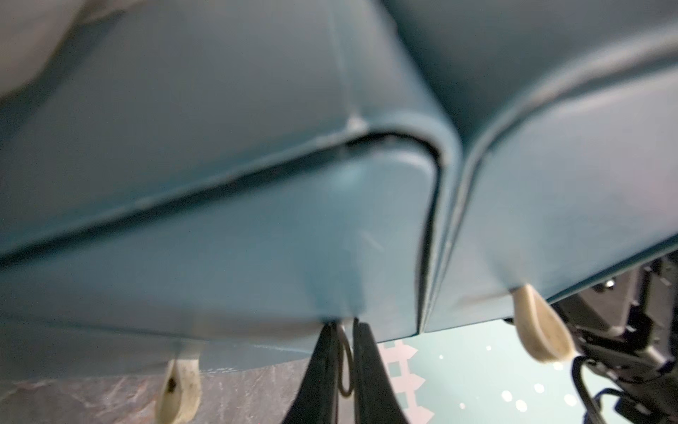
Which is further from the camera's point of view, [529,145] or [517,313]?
[517,313]

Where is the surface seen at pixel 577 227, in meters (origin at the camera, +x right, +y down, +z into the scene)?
(0.060, 0.005, 0.060)

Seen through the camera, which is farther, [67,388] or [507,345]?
[507,345]

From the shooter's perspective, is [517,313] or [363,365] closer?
[363,365]

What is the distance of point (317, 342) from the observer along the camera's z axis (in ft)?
0.265

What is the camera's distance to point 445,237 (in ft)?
0.184

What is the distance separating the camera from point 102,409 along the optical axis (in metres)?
0.107

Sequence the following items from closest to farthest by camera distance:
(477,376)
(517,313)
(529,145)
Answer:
(529,145), (517,313), (477,376)

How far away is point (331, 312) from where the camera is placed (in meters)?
0.086

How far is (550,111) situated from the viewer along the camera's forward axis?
38mm

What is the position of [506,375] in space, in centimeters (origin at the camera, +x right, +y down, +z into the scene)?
(37.6, 36.4, 54.1)

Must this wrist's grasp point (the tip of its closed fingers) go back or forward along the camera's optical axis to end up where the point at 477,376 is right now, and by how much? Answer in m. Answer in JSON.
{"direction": "forward", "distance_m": 0.458}

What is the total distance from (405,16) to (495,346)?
0.731 meters

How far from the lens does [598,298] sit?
144 millimetres

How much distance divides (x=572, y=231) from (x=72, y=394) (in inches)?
7.43

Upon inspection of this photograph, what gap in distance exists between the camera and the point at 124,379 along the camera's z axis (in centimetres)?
11.6

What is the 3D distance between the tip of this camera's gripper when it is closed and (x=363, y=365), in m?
0.027

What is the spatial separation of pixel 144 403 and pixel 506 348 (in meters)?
0.704

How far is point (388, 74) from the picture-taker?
0.043 metres

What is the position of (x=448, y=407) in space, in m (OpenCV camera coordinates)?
(0.243, 0.430, 0.539)

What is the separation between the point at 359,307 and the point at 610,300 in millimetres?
166

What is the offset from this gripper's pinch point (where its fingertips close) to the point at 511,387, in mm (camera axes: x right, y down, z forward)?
(379, 331, 433)

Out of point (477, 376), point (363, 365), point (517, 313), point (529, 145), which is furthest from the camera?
point (477, 376)

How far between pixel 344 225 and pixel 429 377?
2.257 ft

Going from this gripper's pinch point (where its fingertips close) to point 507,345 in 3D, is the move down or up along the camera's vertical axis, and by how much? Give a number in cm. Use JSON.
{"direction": "down", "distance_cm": 26.5}

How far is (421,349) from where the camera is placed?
0.611 meters

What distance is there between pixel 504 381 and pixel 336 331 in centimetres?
66.9
